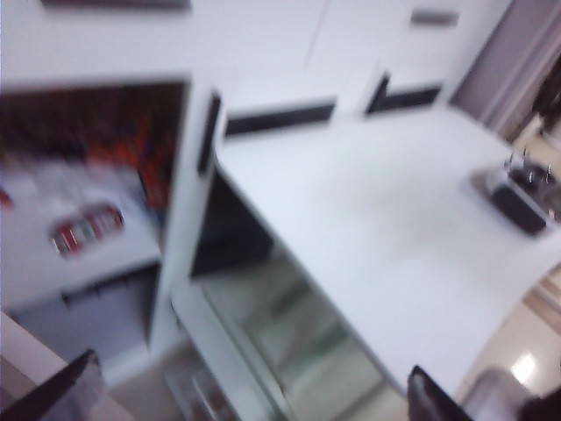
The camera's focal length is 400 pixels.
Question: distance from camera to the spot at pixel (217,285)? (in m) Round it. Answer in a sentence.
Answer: The range from the camera to the spot at pixel (217,285) is 0.89 m.

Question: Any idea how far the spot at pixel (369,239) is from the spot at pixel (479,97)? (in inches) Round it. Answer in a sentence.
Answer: Measured in 3D, the distance from the spot at pixel (369,239) to the spot at pixel (479,97) is 27 in.

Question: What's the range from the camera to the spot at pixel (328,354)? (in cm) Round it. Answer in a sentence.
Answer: In this image, the depth of the spot at pixel (328,354) is roughly 75 cm.

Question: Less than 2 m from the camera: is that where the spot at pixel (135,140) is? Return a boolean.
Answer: true

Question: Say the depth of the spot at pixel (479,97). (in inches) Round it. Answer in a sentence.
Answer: The distance between the lens and the spot at pixel (479,97) is 40 in.

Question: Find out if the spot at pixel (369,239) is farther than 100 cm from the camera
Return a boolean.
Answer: false

